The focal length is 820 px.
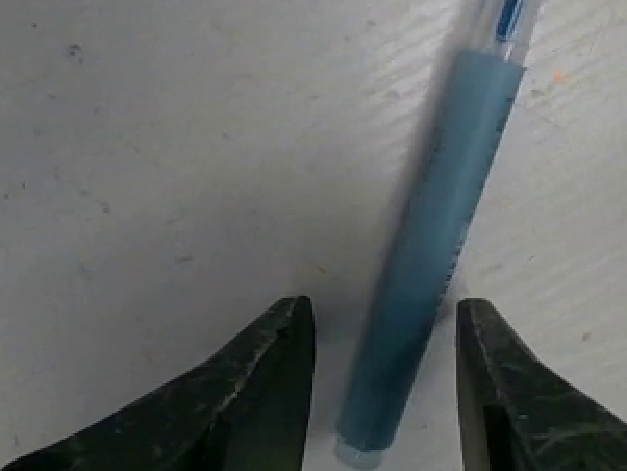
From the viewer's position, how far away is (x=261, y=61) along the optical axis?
134mm

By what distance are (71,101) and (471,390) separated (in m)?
0.076

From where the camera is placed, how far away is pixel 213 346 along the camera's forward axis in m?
0.152

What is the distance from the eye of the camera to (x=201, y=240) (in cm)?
14.4

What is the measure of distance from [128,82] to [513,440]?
0.084m

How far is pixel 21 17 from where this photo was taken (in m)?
0.126

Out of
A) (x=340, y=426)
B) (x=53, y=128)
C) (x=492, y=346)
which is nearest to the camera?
(x=492, y=346)

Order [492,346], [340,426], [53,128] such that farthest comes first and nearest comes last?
[340,426]
[53,128]
[492,346]

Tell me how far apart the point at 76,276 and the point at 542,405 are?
85 millimetres

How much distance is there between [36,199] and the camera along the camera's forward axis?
137 mm

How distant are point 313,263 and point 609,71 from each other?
0.064 meters

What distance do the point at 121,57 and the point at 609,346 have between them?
0.111 meters

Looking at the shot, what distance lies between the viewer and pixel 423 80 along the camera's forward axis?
0.139m

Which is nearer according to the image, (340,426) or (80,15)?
(80,15)

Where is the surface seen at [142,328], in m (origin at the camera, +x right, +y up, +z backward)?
(-0.030, -0.016, -0.149)

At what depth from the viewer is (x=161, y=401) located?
0.098 metres

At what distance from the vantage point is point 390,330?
15.2 cm

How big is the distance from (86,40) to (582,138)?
0.087 metres

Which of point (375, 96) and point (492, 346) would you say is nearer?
point (492, 346)

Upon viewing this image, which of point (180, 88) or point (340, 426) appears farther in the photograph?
point (340, 426)

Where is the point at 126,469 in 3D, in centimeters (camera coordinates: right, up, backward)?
(-1.6, -2.1, -7.5)

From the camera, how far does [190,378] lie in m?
0.105

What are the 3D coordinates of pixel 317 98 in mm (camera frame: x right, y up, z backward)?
(1, 23, -137)
